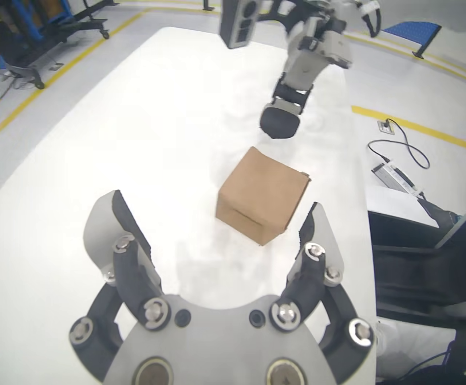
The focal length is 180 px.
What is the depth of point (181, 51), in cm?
47.4
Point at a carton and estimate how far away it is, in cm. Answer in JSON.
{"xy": [262, 197], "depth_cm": 19.5}
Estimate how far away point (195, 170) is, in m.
0.30
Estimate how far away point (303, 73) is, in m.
0.21
